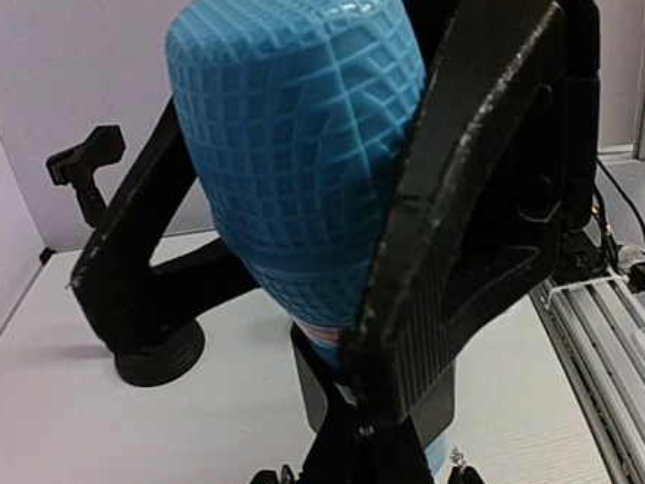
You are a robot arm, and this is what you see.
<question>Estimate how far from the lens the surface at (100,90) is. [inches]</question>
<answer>That's 26.5 inches.</answer>
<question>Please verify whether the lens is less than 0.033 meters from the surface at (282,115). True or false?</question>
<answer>False</answer>
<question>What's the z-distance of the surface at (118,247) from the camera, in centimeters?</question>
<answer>Roughly 7.8 centimeters.</answer>
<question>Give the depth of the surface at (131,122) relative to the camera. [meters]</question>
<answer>It's about 0.701 meters away.</answer>
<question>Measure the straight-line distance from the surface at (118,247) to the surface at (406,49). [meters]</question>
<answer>roughly 0.055 meters</answer>
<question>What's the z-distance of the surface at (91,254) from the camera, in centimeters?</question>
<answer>It's roughly 7.4 centimeters from the lens.</answer>
